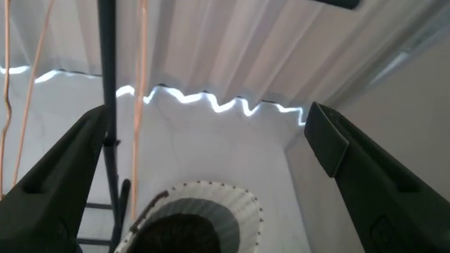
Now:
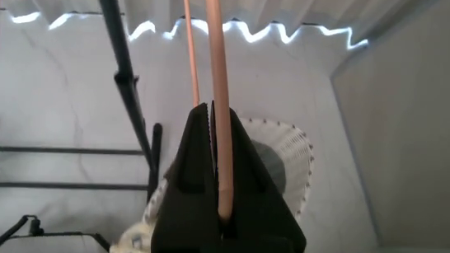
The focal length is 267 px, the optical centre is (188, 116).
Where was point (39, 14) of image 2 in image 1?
[27, 68]
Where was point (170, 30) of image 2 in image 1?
[147, 95]
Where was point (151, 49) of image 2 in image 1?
[129, 111]
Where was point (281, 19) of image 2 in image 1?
[244, 95]
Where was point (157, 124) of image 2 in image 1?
[126, 180]
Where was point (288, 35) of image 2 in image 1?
[250, 109]
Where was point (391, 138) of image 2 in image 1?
[333, 207]
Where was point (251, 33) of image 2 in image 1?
[219, 104]
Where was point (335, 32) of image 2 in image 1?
[288, 110]
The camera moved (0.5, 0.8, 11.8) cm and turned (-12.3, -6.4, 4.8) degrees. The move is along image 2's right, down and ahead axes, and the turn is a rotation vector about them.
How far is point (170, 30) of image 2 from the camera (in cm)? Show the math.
In image 1: (147, 95)
Lens distortion: small
With the camera's turn undone = (147, 95) rotated by (12.3, 6.4, -4.8) degrees = (172, 38)
Shift in y = 38 - 30 = 8 px, too small to triangulate
Depth ~ 132.2 cm
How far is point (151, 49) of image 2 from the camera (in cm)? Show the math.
In image 1: (129, 111)
Lens distortion: small
With the camera's turn undone = (129, 111) rotated by (12.3, 6.4, -4.8) degrees = (156, 57)
Shift in y = 57 - 49 = 8 px, too small to triangulate
Depth ~ 130.0 cm
